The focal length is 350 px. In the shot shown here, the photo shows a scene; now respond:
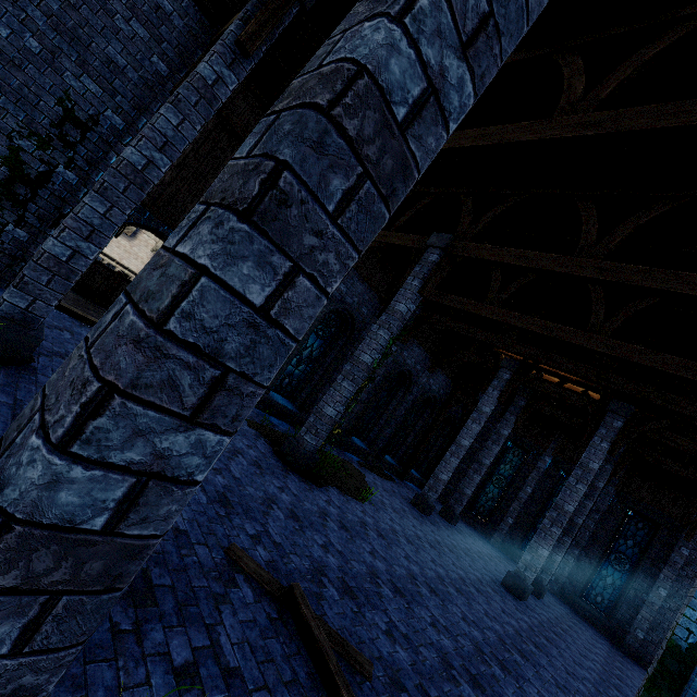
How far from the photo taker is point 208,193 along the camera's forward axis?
3.98ft

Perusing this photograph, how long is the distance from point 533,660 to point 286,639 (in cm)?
654

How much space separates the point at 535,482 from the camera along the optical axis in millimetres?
18859

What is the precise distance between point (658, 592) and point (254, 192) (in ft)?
71.3

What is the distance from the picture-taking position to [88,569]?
1.03m

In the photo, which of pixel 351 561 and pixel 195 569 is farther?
pixel 351 561

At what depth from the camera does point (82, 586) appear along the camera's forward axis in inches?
40.9

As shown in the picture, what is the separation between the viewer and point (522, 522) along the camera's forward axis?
18578 mm

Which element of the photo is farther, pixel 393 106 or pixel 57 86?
pixel 57 86

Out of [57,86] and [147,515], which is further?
[57,86]

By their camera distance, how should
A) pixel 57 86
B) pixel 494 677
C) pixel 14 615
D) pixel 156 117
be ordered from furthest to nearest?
pixel 57 86 > pixel 494 677 > pixel 156 117 > pixel 14 615

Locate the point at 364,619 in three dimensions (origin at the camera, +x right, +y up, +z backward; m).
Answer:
(0.20, -3.45, -4.45)

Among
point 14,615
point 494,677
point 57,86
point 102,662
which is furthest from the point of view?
point 57,86

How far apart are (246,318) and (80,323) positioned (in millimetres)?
9044

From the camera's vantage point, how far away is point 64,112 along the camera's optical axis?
674 centimetres

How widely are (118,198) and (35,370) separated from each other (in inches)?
104

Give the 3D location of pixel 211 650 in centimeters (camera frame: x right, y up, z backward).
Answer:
(-106, -235, -271)

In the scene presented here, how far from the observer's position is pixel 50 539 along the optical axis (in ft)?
3.09

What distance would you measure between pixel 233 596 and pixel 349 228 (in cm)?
372

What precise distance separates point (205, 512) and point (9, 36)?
8.65m

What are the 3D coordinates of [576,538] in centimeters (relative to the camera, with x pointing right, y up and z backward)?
(1102, -918, -1683)

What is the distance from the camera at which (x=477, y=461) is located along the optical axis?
16453mm

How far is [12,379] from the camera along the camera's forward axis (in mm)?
4301
